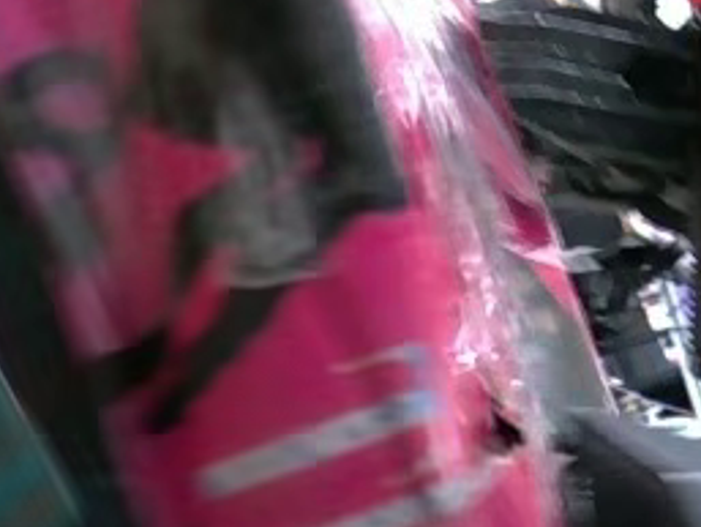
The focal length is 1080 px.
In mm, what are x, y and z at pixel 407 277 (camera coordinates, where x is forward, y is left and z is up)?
(64, -3, -1)

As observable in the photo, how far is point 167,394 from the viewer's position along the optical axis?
2.54 inches

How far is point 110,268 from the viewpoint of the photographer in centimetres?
6.6

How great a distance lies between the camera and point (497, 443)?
2.67 inches

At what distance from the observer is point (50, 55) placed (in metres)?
0.067

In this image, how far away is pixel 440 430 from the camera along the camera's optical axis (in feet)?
0.210

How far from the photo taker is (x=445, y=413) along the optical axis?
0.212ft

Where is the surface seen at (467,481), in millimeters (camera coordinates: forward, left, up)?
(64, -7, -13)

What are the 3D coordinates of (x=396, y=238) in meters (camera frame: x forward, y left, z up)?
(0.065, -0.003, 0.001)

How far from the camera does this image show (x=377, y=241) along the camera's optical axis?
64mm

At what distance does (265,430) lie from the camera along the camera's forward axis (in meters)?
0.063

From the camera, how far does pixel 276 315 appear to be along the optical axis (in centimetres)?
6.3
